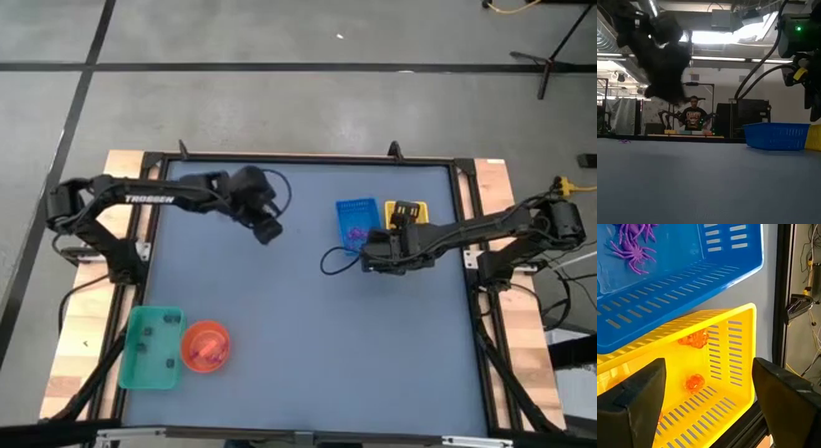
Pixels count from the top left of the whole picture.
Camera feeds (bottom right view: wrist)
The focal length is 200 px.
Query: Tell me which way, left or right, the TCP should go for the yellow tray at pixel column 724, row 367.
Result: right
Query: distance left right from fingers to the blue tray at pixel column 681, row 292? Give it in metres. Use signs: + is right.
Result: -0.017
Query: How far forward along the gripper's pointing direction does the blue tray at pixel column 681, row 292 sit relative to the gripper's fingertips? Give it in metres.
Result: 0.044
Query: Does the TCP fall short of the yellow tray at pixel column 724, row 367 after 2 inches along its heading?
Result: Yes
